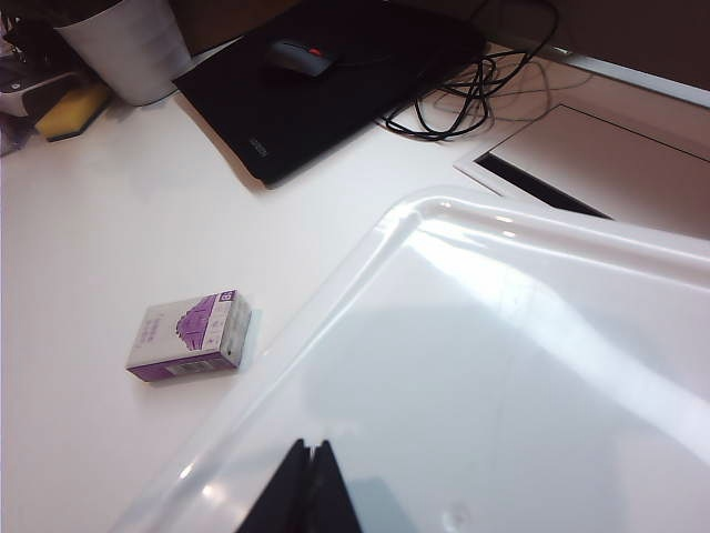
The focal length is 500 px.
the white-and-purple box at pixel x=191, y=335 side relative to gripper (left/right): left
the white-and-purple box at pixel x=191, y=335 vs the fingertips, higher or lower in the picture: higher
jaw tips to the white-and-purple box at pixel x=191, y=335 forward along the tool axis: 20.4 cm
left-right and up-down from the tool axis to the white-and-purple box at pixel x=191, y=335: left: 11.1 cm / down: 14.0 cm
